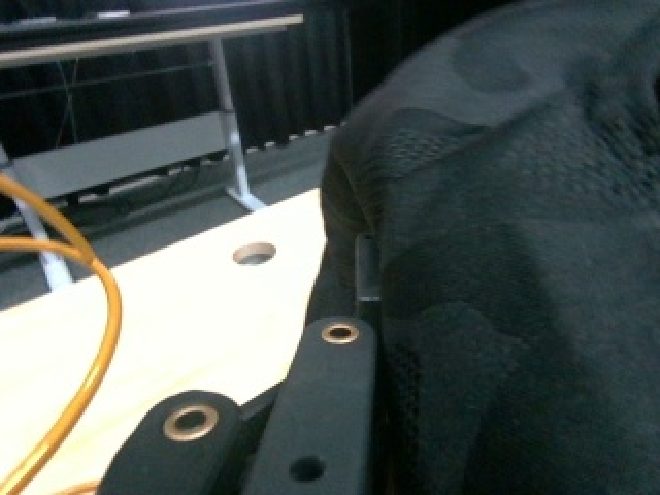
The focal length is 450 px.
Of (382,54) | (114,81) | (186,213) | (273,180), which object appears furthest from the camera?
(273,180)

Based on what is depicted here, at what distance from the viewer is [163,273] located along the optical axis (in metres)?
0.49

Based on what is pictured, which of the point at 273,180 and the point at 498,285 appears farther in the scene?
the point at 273,180

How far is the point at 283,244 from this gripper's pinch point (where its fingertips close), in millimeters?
418

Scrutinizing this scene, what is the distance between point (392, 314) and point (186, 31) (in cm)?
113.3

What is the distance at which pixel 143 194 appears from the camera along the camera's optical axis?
6.869 ft

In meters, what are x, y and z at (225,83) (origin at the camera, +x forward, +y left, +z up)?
(1.676, 0.384, 0.609)

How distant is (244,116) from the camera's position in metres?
2.30

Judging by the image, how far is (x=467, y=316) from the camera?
0.07 m

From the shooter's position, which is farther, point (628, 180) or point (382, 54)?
point (382, 54)

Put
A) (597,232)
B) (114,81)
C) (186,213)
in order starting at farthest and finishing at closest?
(186,213)
(114,81)
(597,232)

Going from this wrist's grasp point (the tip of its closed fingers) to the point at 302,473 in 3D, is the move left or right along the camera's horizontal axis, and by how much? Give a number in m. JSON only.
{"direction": "left", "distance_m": 0.020}

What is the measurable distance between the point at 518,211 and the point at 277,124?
2.46m

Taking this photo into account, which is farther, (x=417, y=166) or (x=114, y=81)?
(x=114, y=81)

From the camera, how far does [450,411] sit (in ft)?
0.21

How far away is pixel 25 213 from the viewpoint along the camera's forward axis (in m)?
1.49

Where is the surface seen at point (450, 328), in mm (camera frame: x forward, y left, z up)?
(67, -19, -12)

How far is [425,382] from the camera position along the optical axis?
0.07m

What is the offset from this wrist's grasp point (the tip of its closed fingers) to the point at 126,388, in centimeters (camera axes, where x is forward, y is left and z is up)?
(24.9, 17.7, -10.5)

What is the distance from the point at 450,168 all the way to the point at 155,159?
1802 millimetres

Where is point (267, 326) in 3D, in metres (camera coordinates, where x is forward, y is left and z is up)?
(0.408, 0.056, -0.072)

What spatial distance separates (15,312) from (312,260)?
0.30m

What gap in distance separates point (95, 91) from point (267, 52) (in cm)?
85.1

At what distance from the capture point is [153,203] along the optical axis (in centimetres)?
203.5

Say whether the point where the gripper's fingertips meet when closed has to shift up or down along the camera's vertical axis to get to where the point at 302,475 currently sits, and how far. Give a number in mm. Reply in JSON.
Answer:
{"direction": "down", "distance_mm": 22}

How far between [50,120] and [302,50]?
123.1 cm

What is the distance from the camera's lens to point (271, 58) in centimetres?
224.4
